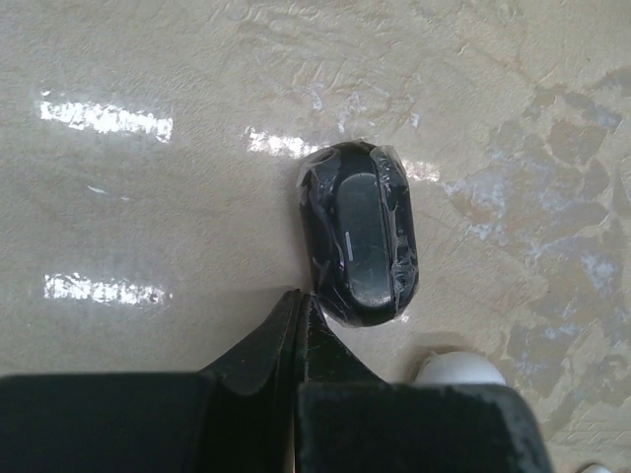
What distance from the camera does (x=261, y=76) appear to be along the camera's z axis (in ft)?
0.449

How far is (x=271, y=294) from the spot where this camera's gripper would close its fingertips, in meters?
0.012

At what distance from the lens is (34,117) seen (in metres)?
0.124

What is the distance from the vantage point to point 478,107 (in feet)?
0.514

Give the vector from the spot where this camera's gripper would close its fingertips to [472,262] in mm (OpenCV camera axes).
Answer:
(74, -14, 19)

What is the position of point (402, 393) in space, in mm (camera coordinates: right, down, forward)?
(7, 13, 32)

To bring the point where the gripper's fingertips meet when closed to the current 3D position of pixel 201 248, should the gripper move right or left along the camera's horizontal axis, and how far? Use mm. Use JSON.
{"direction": "left", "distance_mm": 36}

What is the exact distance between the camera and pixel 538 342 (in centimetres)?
18.2

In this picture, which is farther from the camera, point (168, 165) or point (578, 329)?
point (578, 329)

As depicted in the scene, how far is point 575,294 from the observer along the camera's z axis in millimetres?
182

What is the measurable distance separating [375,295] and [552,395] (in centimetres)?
12.6

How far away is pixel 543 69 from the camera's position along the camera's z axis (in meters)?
0.161

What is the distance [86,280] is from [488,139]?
0.165 m

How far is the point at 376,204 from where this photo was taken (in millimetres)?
127

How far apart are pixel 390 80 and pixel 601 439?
21.3 centimetres

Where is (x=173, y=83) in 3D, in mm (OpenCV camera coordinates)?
(-51, -54, 131)

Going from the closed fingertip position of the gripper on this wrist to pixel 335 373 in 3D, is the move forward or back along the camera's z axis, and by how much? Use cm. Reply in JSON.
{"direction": "back", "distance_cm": 7.3}

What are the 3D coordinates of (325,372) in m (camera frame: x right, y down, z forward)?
(0.001, 0.026, 0.076)

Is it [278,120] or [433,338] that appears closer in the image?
[278,120]

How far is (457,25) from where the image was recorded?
0.150m

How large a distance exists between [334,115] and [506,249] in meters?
0.096

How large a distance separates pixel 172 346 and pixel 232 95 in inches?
3.75

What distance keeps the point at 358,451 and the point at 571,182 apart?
185 mm

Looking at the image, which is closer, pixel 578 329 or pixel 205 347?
pixel 205 347

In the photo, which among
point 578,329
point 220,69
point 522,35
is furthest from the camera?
point 578,329

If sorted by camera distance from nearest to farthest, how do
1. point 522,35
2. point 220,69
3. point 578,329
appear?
1. point 220,69
2. point 522,35
3. point 578,329

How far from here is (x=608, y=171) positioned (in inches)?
6.92
